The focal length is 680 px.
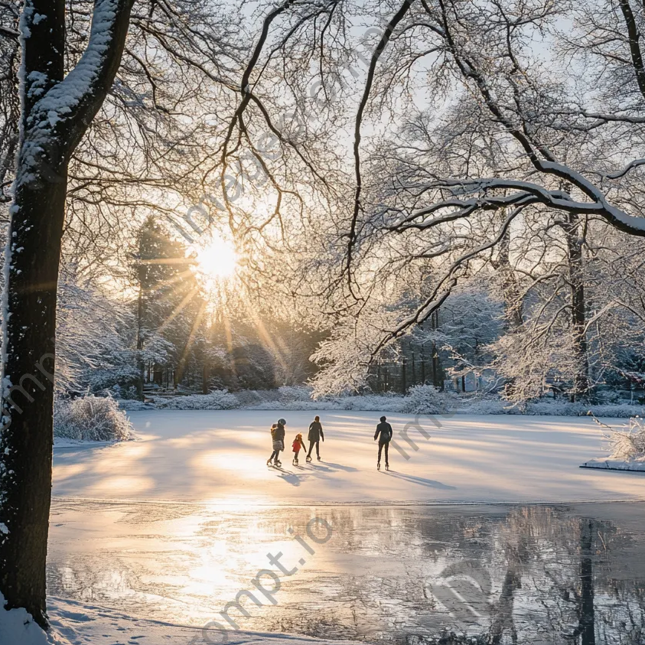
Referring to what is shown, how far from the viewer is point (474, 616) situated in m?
6.66

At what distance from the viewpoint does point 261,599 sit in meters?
7.22

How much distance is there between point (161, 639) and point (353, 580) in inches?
117

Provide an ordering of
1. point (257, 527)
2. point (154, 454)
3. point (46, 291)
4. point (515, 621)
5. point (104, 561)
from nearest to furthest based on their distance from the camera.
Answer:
point (46, 291), point (515, 621), point (104, 561), point (257, 527), point (154, 454)

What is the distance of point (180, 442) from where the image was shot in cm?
2460

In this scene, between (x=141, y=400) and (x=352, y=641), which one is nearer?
(x=352, y=641)

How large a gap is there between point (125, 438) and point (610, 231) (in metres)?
18.5

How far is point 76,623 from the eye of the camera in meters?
5.76

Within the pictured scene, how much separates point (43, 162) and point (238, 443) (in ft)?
64.8

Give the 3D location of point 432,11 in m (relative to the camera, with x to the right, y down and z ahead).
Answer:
(1.26, -3.55, 7.72)

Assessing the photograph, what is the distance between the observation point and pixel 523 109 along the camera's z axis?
1163 centimetres

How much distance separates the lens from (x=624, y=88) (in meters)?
14.4

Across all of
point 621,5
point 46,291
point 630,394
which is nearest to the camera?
point 46,291

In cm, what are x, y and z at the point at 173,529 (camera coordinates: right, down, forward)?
(-238, 330, 1087)

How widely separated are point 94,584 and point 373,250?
8.14 m

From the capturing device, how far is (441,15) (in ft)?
26.5

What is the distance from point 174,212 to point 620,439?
1497 centimetres

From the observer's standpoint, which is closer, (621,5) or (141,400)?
(621,5)

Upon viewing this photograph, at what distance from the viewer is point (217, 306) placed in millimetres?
9350

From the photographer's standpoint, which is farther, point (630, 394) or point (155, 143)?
point (630, 394)

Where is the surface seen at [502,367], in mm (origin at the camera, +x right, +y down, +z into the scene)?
(4187, 1051, 15731)

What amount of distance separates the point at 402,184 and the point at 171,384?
6242cm

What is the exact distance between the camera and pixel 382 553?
9.28 meters
